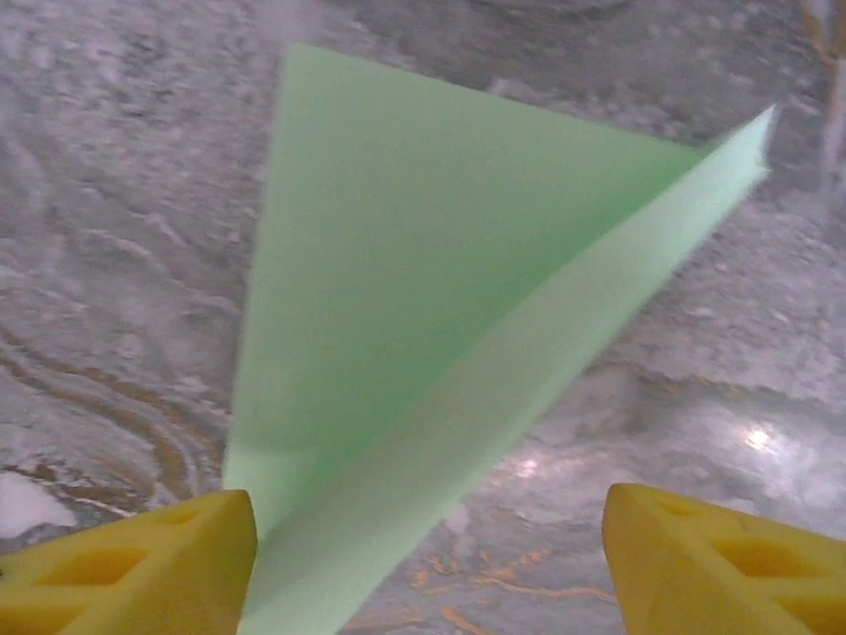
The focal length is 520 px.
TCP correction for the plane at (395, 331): left by 0 inches, up by 1 inch
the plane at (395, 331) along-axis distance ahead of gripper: 1 inch
